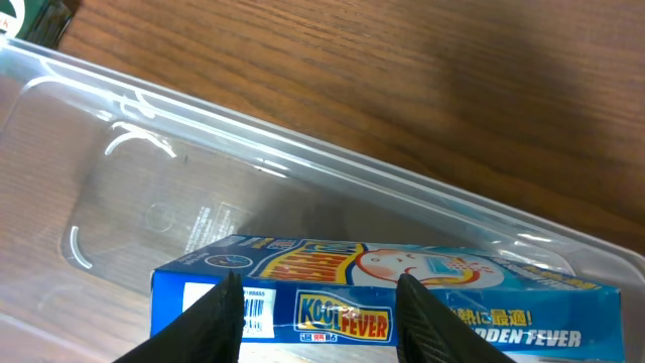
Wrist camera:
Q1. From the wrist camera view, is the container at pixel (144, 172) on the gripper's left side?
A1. Yes

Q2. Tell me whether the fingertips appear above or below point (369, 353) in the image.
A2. Above

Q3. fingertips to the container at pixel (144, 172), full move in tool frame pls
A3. Left: 0.126 meters, then down: 0.021 meters, then forward: 0.142 meters

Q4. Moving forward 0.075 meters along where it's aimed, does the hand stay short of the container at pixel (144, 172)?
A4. Yes

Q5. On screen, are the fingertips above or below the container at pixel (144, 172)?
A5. Below

